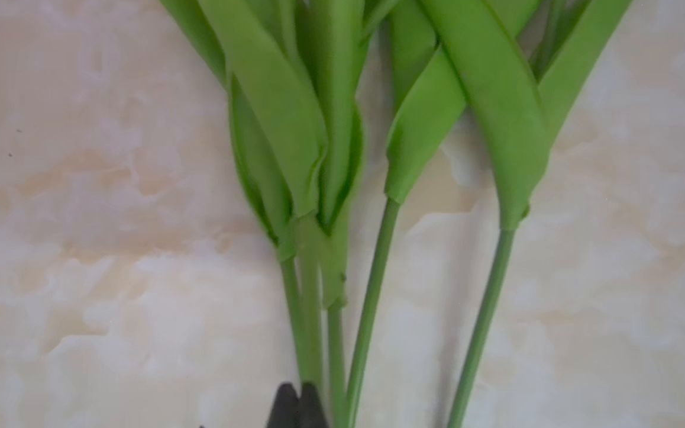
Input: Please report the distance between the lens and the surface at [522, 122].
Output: I'd say 13.5 cm.
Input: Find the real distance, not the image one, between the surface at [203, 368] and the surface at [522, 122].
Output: They're about 14.1 cm apart.
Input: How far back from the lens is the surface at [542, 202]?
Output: Depth: 16.1 cm.
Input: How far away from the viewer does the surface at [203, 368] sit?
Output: Maybe 15.3 cm.
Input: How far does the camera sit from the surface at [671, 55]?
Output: The surface at [671, 55] sits about 16.4 cm away.
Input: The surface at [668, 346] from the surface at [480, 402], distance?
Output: Straight line: 7.1 cm.
